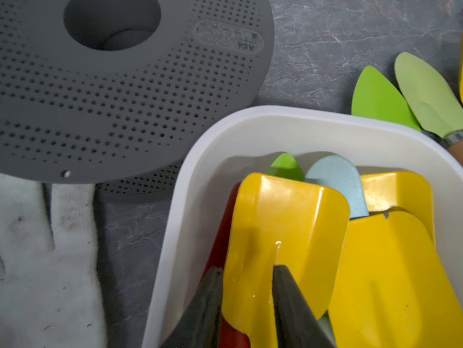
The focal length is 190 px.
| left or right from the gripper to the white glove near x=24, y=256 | left |
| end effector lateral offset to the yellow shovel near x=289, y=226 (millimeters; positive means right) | +25 |
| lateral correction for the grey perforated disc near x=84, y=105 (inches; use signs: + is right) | -3 |
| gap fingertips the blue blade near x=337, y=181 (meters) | 0.08 |
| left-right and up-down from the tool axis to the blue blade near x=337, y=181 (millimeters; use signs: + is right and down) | [+60, -24] |
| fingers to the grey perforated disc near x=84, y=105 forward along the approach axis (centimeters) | 4 |
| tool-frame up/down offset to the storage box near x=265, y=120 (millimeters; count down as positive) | -62 |
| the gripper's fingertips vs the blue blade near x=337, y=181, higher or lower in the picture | lower |
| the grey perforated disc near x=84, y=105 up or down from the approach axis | up |
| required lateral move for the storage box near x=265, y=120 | right |
